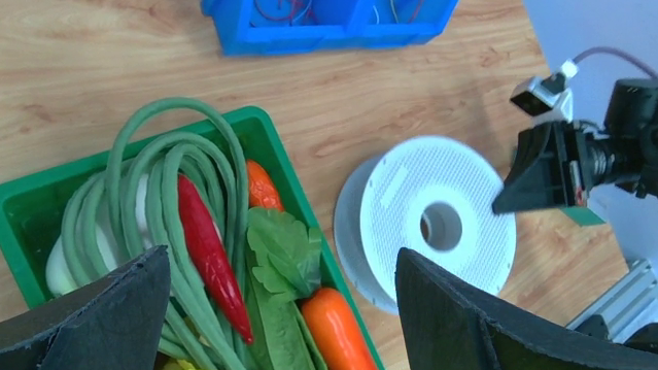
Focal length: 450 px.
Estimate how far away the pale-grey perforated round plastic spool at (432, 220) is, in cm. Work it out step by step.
Actual span ≈ 17.8 cm
Edges: (335, 239), (490, 209)
Span in pixels = √((490 − 335)² + (239 − 209)²) = 158 px
Distance from the camera = focal length × actual span ÷ span in pixels = 450 × 17.8 ÷ 158 = 50.7 cm
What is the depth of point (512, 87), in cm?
73.0
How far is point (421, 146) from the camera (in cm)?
48.7
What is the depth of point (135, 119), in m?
0.340
